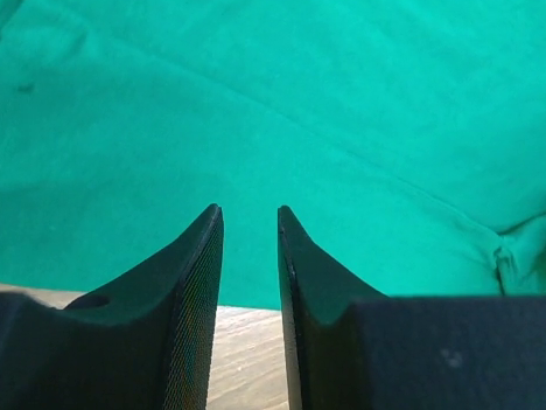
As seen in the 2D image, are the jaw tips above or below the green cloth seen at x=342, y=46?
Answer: In the 2D image, the jaw tips are below the green cloth seen at x=342, y=46.
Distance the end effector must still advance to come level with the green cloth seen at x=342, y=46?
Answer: That'd be 0.161 m.
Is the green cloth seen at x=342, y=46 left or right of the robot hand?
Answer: For the green cloth seen at x=342, y=46, it's right.
